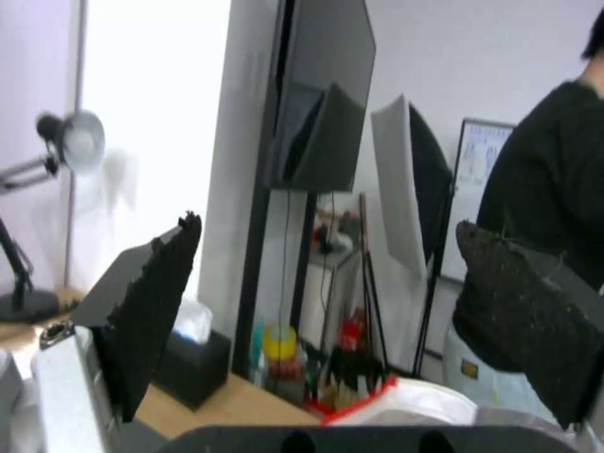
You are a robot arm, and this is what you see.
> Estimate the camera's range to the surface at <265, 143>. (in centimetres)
Approximately 90.3 cm.
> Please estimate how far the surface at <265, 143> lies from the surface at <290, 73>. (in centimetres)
Roughly 23.4 cm.
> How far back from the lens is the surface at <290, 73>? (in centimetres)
Looks like 69.8 cm.
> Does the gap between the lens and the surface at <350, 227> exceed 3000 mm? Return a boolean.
false
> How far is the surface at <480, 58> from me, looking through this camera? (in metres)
2.570 m.
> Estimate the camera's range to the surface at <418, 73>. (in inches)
The depth is 108.4 in.
